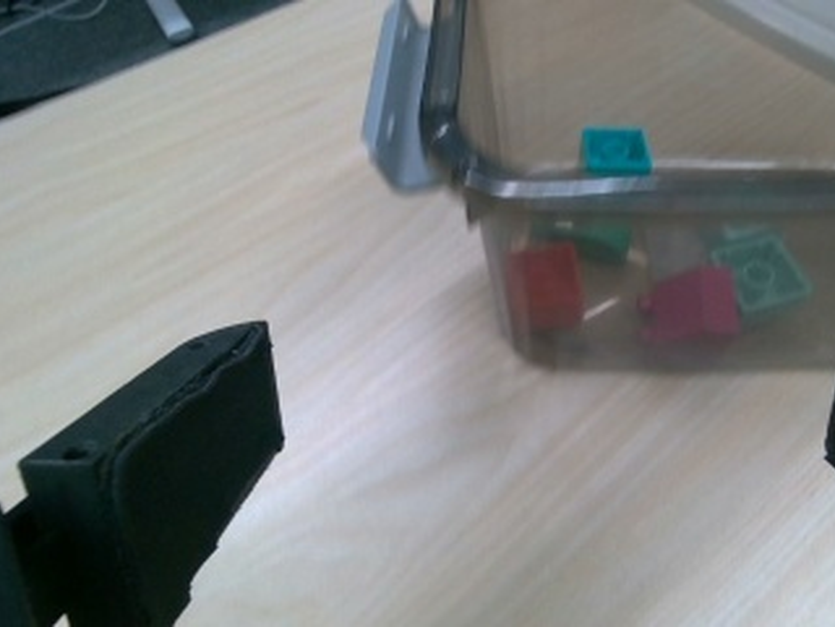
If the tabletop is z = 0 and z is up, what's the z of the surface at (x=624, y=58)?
Its height is 0.059 m.
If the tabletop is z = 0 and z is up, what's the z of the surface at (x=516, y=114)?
It's 0.042 m up.
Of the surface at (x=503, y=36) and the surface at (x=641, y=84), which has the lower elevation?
It's the surface at (x=641, y=84).
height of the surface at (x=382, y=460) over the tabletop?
It's 0.000 m up.
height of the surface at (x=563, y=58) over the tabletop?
It's 0.065 m up.
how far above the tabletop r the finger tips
The drop is 0.128 m.
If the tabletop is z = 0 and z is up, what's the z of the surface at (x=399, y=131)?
It's 0.106 m up.
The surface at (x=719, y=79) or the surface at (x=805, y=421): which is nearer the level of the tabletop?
It's the surface at (x=805, y=421).
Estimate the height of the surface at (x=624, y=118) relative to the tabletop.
Its height is 0.030 m.
